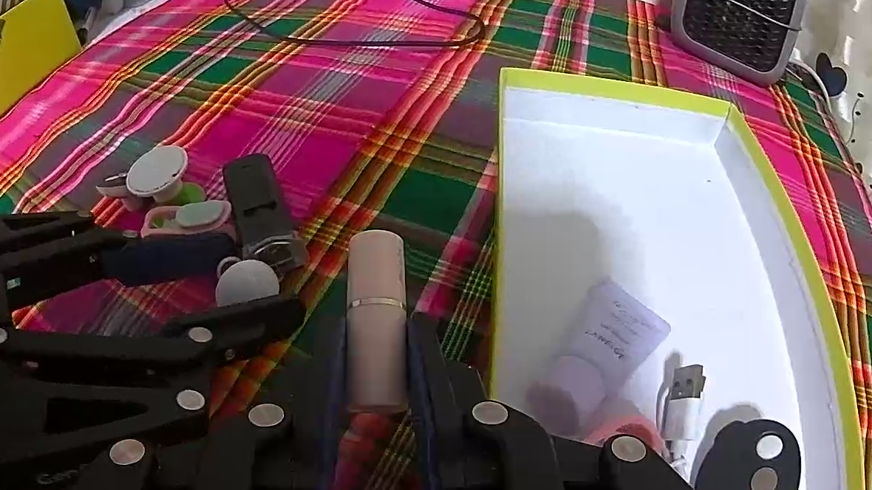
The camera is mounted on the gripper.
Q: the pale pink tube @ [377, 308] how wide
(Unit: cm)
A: 1.5
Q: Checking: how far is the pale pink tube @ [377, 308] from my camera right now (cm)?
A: 11.8
